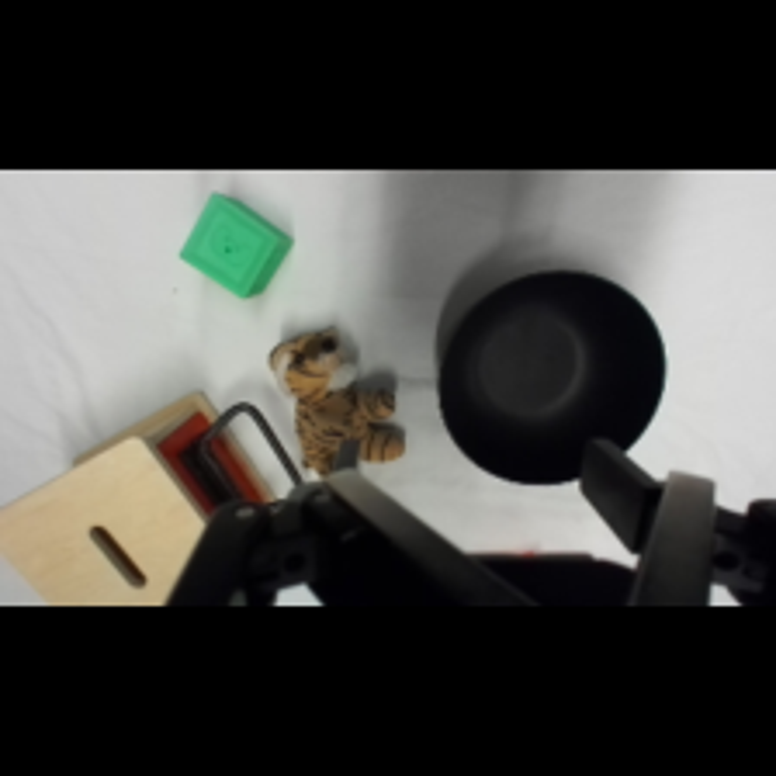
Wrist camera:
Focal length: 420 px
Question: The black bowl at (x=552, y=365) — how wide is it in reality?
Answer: Approx. 18 centimeters.

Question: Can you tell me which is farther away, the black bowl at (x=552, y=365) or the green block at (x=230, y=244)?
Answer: The black bowl.

